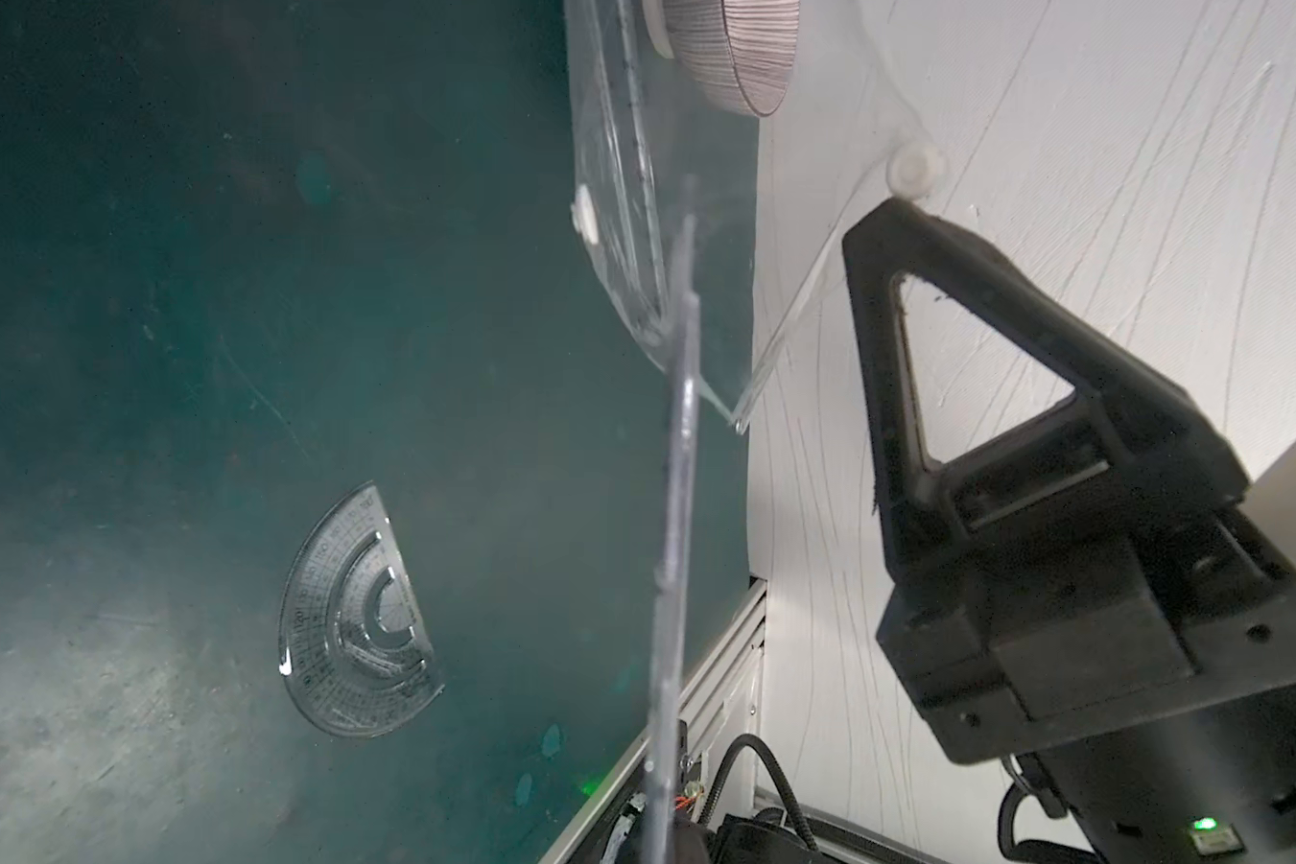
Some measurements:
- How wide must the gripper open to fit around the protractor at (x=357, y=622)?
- 5 cm wide.
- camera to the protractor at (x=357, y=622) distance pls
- About 24 cm from the camera.
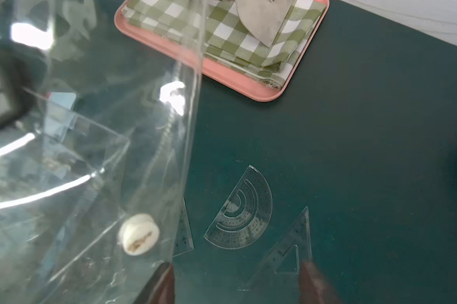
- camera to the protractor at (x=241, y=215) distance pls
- About 33 cm from the camera.
